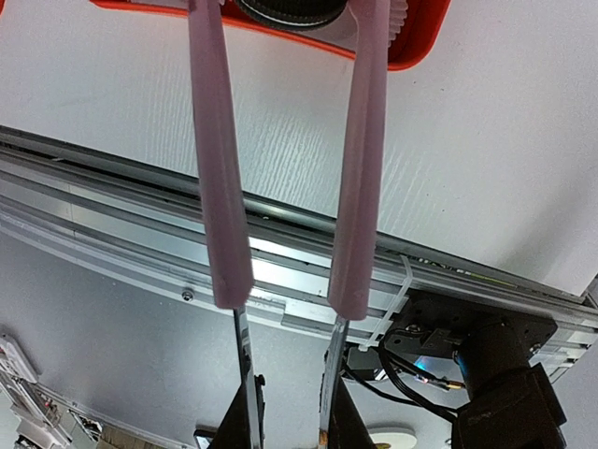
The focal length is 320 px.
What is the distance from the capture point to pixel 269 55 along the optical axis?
0.587 feet

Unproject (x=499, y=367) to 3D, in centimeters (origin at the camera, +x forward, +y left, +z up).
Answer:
(20.6, -16.8, -11.5)

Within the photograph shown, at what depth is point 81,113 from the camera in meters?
0.203

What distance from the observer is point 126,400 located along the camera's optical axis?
0.414 meters

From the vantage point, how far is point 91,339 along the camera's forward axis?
332 millimetres

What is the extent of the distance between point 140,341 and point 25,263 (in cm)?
16.7

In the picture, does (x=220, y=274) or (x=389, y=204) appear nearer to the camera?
(x=220, y=274)

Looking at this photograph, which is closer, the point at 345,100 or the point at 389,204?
the point at 345,100

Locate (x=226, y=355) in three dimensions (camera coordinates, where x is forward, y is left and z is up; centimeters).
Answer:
(30.8, 6.8, -13.5)

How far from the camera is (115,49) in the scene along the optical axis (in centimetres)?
17.8

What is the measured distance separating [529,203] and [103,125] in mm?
342

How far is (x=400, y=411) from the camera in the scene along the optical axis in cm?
35.6

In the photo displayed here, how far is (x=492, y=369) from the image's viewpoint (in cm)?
20.8

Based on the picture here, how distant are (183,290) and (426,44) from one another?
25.0 centimetres

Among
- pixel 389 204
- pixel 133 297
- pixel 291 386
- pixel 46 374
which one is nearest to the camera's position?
pixel 389 204

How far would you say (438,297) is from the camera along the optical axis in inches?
9.75

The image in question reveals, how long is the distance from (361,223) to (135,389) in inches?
18.22

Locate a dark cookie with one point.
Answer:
[291,8]
